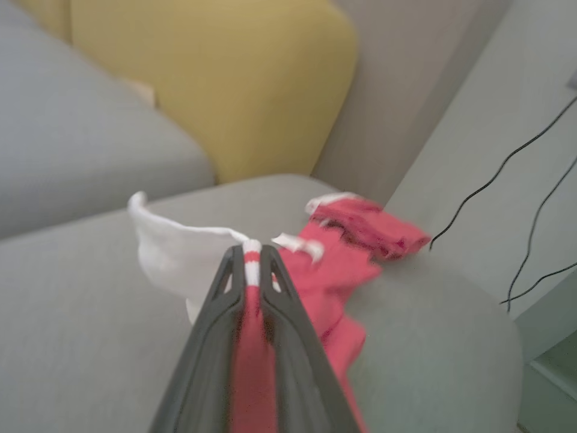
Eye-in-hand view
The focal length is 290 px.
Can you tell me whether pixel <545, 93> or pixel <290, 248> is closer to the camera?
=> Pixel <290, 248>.
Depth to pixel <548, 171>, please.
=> About 778 millimeters.
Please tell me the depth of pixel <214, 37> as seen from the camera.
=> About 643 millimeters.
